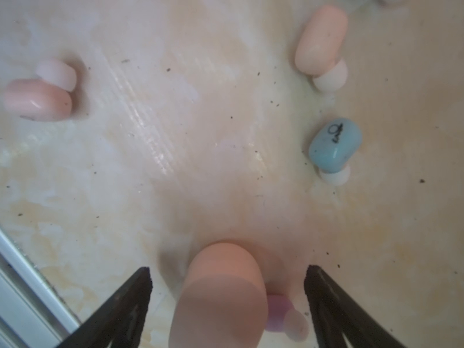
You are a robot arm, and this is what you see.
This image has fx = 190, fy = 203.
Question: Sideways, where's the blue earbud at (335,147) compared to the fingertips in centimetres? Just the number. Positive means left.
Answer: -4.2

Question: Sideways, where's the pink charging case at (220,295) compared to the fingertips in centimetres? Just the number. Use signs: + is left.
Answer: 0.3

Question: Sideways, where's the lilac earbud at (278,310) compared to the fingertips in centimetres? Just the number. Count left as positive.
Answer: -2.8

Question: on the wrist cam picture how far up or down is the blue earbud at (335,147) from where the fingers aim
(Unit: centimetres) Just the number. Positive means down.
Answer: -6.0

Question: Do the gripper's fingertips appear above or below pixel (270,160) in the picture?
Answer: below

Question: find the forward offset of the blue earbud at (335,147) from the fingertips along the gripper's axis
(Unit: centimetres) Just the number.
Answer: 1.0

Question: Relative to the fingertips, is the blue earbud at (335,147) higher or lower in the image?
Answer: higher

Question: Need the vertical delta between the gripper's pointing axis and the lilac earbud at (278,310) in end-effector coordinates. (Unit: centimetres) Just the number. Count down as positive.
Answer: 2.4

